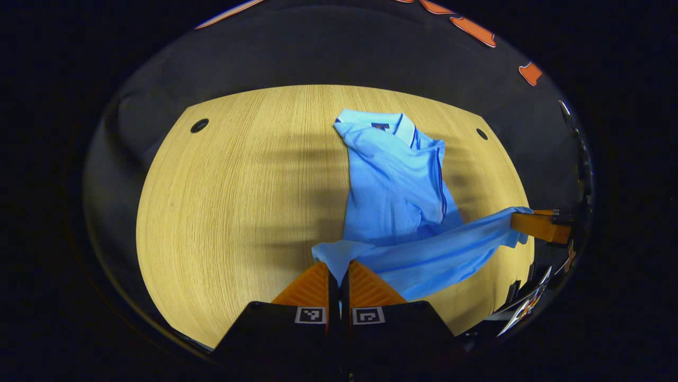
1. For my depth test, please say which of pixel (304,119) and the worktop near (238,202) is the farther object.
Pixel (304,119).
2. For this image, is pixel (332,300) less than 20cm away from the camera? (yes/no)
Yes.
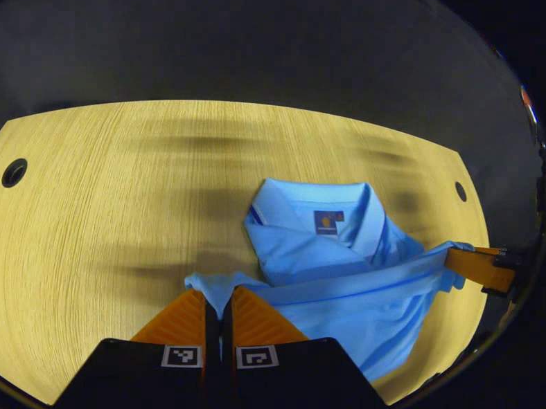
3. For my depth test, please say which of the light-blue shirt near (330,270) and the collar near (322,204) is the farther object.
The collar.
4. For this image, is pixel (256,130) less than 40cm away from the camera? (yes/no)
Yes.
